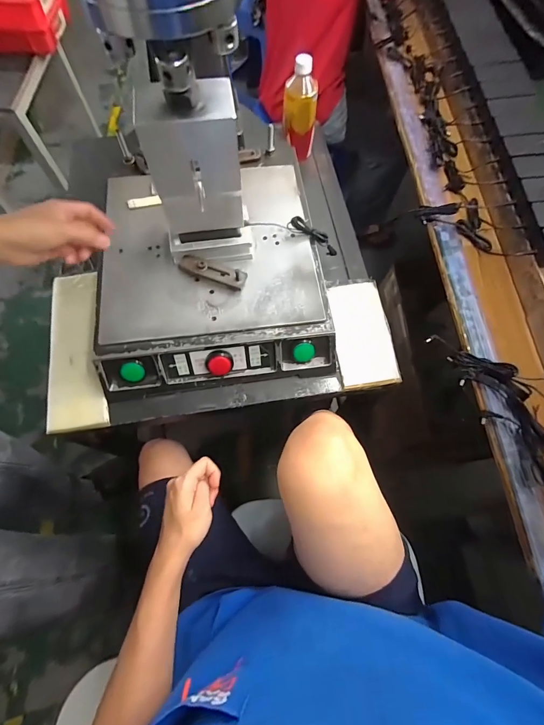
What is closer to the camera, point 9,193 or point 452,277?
point 452,277

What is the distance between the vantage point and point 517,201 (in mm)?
569

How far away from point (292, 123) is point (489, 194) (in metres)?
0.408

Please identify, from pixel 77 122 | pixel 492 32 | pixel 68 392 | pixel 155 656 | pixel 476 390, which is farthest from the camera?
pixel 77 122

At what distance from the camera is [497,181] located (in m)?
0.613

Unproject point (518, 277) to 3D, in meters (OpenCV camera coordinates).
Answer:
(0.412, -0.142, 0.572)

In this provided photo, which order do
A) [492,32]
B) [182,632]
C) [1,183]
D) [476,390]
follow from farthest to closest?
[1,183] → [492,32] → [476,390] → [182,632]

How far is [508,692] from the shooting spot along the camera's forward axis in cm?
22.6

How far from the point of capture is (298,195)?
2.117 feet

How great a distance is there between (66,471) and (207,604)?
94.9 cm

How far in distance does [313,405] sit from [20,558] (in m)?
0.823

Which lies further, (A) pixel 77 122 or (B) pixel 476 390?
(A) pixel 77 122

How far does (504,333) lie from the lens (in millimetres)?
565

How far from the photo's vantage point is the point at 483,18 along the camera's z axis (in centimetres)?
70.6

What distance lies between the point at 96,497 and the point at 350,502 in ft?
3.320

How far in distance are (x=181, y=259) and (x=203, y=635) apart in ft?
1.723

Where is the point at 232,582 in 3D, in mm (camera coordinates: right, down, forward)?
(-60, 337, 525)

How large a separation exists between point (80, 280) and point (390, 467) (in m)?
0.953

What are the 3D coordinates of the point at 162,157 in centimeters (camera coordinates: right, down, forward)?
(-12.8, -24.1, 40.3)

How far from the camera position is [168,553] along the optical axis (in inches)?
16.15

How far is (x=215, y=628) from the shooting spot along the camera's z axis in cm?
42.2

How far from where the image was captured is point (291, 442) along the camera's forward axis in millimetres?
403

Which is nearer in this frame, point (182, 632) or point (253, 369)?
point (182, 632)
